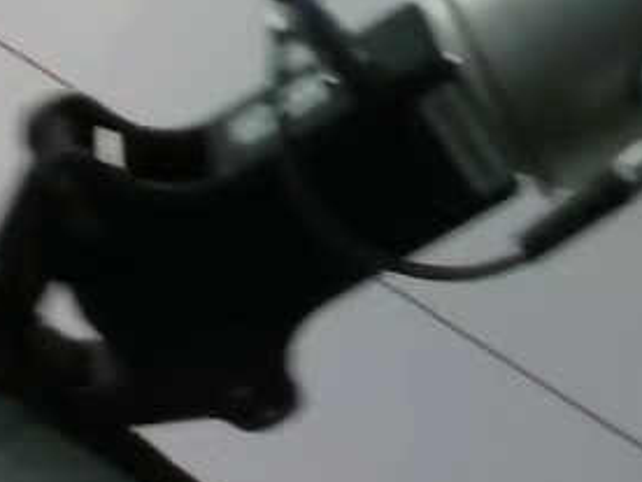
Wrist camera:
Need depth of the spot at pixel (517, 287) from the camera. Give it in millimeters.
654
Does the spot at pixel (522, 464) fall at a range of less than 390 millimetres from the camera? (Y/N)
N
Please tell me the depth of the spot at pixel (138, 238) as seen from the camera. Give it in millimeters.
314
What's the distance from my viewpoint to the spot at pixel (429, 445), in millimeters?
601
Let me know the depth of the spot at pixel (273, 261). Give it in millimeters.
318
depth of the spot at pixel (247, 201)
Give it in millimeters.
311
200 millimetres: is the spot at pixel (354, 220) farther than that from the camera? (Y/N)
Y
